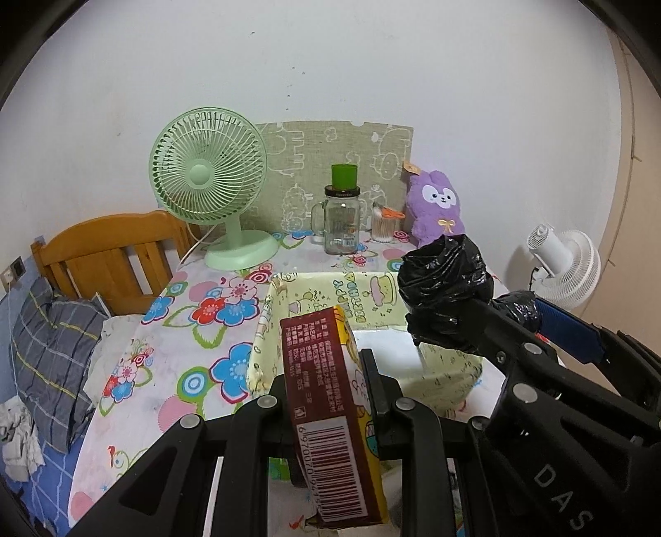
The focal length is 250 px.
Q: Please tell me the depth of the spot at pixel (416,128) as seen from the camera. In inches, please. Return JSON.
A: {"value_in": 20}
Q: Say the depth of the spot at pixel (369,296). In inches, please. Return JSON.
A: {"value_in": 12}
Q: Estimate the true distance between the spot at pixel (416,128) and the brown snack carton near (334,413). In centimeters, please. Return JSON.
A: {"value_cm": 65}
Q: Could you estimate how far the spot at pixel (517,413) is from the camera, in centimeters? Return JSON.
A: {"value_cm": 4}
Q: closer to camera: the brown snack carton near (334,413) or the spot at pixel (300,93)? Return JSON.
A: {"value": "brown snack carton near (334,413)"}
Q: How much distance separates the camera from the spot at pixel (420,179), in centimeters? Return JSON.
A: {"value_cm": 55}
